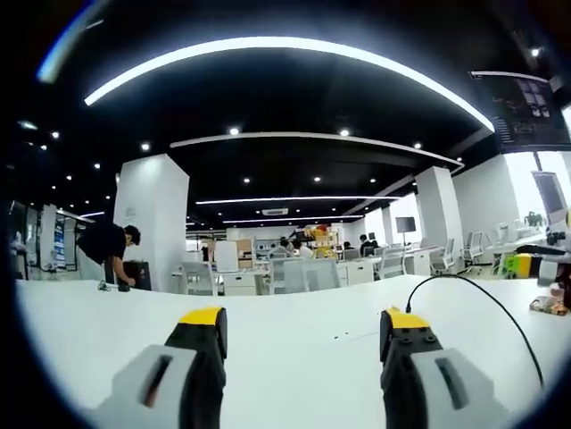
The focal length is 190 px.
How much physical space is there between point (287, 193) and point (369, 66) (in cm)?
405.7

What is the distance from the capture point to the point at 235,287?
209.3 centimetres

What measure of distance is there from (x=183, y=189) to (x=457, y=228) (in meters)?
5.641

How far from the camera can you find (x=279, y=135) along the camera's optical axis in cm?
251.8

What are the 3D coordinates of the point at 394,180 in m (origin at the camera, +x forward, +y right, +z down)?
(4.760, 2.657, -1.133)

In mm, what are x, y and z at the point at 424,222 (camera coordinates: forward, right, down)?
(3774, 2930, 39)

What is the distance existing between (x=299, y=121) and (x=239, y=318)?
272.7 centimetres

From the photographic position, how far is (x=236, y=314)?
0.621 metres

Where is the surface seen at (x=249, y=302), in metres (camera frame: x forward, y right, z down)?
(0.802, -0.239, 0.383)

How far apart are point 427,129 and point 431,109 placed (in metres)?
0.540

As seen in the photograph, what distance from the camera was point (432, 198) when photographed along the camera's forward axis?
3.474m

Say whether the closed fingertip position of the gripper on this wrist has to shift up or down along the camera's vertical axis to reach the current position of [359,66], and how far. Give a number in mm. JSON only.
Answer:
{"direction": "up", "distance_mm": 1818}

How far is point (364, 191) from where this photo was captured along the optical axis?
5523 mm

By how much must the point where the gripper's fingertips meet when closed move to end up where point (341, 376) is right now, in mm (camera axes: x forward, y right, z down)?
(109, 72, 215)

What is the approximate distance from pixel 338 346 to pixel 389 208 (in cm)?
619.4

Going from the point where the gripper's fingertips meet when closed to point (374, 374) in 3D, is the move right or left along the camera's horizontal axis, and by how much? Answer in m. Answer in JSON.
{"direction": "right", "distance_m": 0.127}

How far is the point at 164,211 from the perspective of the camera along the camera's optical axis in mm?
2241

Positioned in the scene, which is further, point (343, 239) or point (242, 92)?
point (343, 239)

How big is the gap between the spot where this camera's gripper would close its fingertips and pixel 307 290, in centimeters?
140.2

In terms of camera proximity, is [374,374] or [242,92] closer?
[374,374]

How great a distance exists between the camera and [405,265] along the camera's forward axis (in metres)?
2.641

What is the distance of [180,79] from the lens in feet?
4.565

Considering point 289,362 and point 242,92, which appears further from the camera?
point 242,92

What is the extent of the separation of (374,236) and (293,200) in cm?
266.9

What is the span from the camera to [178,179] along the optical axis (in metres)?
2.695

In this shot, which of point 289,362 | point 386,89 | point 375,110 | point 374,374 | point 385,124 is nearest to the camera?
point 374,374

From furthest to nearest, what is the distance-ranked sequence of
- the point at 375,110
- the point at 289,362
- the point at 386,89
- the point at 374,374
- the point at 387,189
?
the point at 387,189 > the point at 375,110 > the point at 386,89 > the point at 289,362 > the point at 374,374
